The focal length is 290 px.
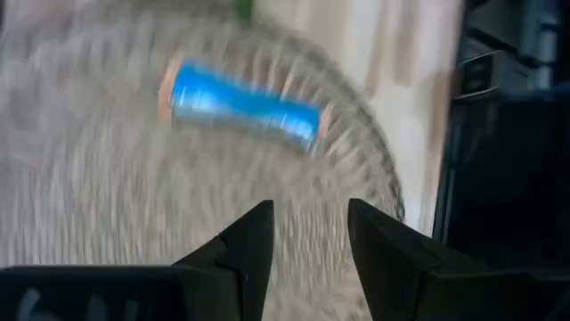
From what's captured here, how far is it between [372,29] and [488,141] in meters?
0.187

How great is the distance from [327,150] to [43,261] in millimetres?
231

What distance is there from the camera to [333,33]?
291 mm

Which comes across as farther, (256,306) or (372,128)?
(372,128)

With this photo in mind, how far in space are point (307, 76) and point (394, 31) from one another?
129 mm

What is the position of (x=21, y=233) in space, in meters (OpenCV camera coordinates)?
(-0.176, 0.046, 0.190)

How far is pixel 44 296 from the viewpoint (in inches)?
1.38

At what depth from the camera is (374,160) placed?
0.290 m

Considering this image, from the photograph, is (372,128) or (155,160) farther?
(372,128)

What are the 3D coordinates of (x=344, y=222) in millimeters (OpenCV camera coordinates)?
(54, 55, 273)

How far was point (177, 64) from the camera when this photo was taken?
0.743 feet

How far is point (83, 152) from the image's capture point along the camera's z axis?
0.203 metres

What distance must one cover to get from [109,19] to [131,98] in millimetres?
61

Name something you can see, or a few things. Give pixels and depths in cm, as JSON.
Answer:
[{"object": "blue granola bar", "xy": [241, 102], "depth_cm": 23.9}]

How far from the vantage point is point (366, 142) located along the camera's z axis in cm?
28.8

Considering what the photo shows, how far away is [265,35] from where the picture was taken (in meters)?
0.257

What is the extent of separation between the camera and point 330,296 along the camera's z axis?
0.265m

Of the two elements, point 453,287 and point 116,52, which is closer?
point 453,287
